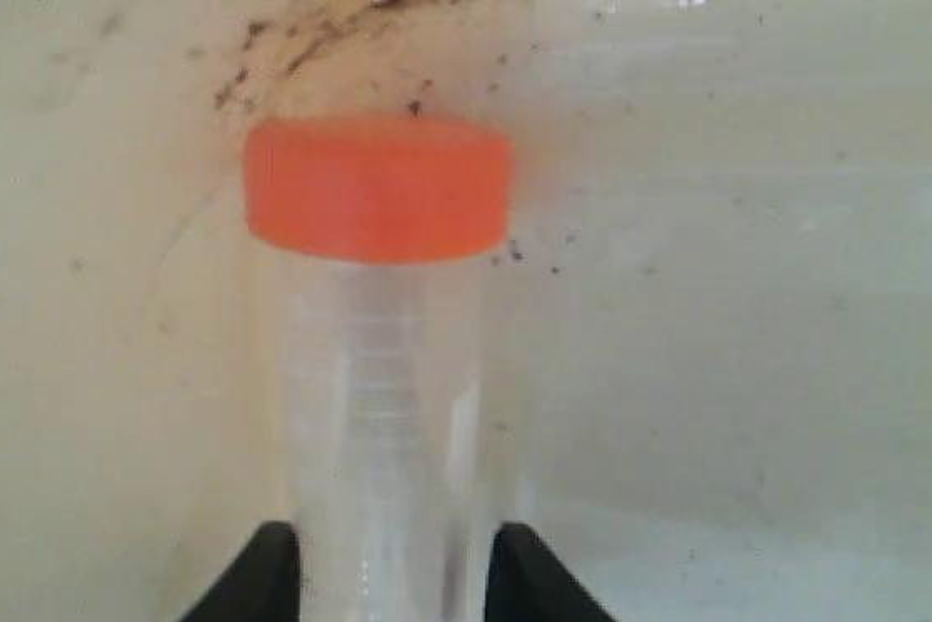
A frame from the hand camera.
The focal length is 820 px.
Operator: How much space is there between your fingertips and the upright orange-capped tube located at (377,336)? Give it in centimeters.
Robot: roughly 4.1 centimeters
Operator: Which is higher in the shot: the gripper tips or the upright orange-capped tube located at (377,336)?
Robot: the upright orange-capped tube located at (377,336)
